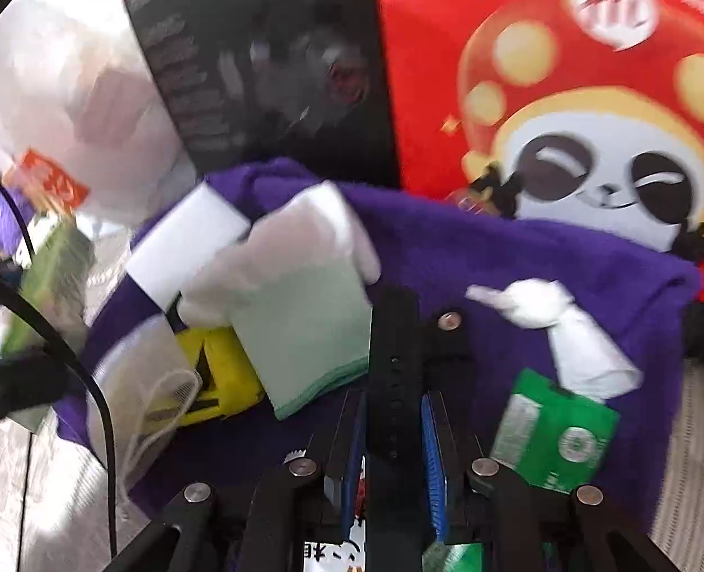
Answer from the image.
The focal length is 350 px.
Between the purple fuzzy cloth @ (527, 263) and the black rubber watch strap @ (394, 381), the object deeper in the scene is the purple fuzzy cloth.
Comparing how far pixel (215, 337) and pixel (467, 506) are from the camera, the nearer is pixel (467, 506).
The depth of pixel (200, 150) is twenty-seven centimetres.
